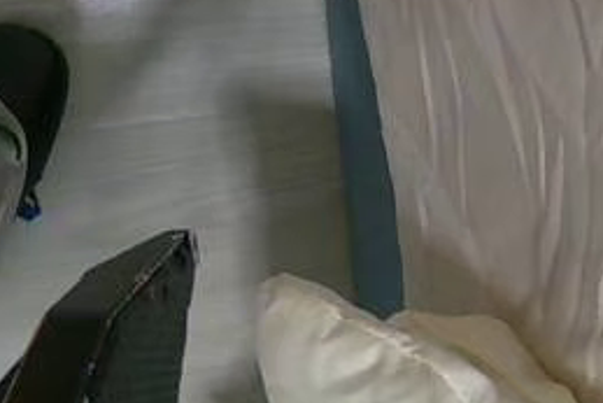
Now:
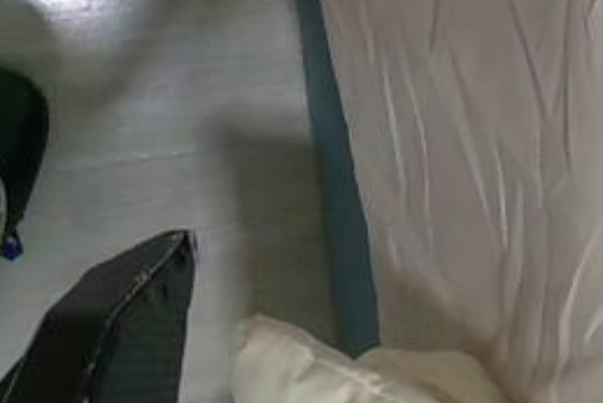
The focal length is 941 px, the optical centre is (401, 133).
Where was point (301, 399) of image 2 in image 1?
[329, 359]
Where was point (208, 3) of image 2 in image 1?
out of view
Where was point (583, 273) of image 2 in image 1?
out of view
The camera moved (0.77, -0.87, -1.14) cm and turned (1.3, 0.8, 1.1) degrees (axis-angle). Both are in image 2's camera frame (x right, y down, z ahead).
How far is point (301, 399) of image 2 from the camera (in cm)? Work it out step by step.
Same point in image 1: (329, 359)
Lens distortion: small
Without the rotation = (329, 359) rotated by (-1.3, -0.8, -1.1) degrees = (320, 383)
Shift in x = 320 - 301 = 19 px
Pixels from centre = 320 - 401 = -81 px
Depth = (focal length × move right - pixels from centre × move ahead) / shift = (941 × 0.77 - (-81) × (-1.14)) / 19 = (724.57 - 92.34) / 19 = 632.23 / 19 = 33.3 cm
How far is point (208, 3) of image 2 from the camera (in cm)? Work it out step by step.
Same point in image 1: out of view, so can't triangulate
Estimated depth ≈ 64.1 cm
